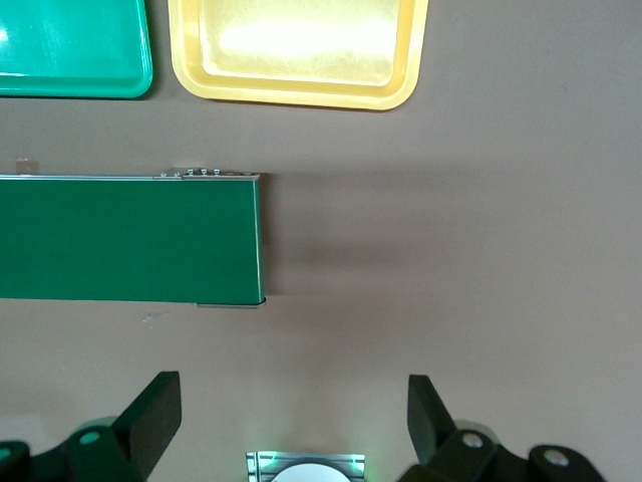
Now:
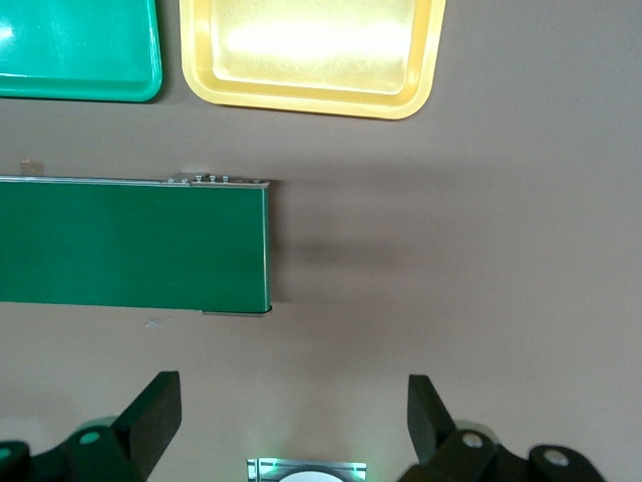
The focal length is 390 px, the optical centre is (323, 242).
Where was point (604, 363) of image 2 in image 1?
[597, 349]
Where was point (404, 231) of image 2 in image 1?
[396, 221]
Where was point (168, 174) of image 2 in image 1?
[160, 169]
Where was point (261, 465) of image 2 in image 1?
[260, 458]
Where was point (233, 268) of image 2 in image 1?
[226, 260]
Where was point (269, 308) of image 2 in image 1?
[263, 300]
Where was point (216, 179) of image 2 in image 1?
[207, 172]
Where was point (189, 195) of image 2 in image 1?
[180, 188]
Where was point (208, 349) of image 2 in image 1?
[205, 343]
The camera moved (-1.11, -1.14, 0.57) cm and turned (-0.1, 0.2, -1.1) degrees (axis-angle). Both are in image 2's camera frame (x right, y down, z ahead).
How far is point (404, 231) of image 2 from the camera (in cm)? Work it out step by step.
Same point in image 1: (396, 221)
Lens distortion: small
Without the rotation = (396, 221) rotated by (0.1, -0.2, 1.1) degrees = (395, 222)
Parallax in x = 395 - 404 = -9 px, too small to triangulate
Depth: about 49.2 cm
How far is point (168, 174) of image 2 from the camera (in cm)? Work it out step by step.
Same point in image 1: (160, 169)
Lens distortion: small
Without the rotation = (160, 169) rotated by (0.1, -0.2, 1.1) degrees = (160, 165)
Parallax in y = 165 - 174 = -9 px, too small to triangulate
Depth: about 47.9 cm
